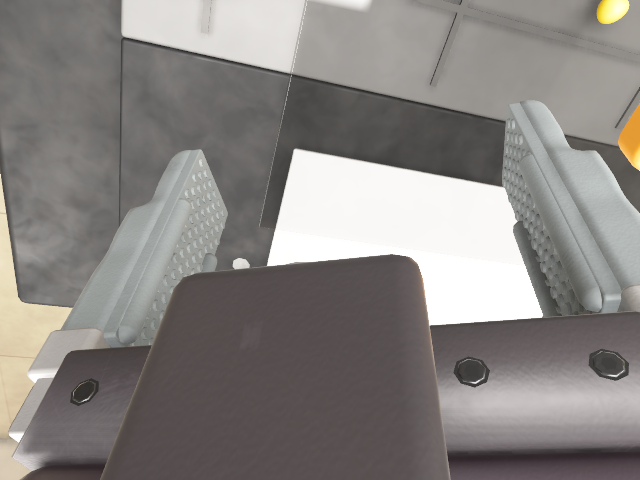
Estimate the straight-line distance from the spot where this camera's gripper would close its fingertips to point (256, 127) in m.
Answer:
0.34

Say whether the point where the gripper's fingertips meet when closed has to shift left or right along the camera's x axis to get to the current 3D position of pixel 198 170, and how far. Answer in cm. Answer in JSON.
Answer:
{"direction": "left", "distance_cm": 4.9}

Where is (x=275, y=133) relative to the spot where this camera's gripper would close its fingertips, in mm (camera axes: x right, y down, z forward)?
(-56, -83, 322)

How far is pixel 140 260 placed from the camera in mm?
117

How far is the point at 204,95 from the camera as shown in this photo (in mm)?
449

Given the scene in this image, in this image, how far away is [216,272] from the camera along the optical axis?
0.197ft

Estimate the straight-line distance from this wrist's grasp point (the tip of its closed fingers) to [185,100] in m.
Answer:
0.34

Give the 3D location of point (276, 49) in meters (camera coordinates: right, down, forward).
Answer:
(-0.040, -0.174, 0.431)

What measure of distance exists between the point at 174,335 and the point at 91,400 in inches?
1.33

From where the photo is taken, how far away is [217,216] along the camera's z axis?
0.16m

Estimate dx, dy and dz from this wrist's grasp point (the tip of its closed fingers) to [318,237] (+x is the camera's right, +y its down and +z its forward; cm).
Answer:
(-1.2, 2.2, 39.4)

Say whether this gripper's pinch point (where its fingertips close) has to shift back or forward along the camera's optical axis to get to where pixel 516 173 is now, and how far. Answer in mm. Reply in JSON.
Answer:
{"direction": "back", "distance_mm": 21}

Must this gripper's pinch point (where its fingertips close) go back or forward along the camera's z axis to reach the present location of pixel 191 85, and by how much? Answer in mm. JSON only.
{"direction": "forward", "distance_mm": 286}

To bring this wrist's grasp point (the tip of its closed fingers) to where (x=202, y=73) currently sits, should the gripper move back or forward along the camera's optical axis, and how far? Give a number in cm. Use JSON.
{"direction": "forward", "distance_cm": 28.1}

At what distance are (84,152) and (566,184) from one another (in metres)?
0.48

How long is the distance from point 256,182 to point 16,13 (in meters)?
0.25

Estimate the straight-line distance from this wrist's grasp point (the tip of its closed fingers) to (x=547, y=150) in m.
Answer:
0.06

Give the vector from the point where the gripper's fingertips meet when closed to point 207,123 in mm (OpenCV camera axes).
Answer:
(-121, -89, 309)

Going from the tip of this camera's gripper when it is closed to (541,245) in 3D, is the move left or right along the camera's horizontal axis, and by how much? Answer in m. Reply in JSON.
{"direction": "right", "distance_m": 0.045}

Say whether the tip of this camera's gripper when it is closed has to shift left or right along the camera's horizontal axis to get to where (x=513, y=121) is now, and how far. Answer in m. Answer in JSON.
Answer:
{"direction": "right", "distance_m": 0.043}
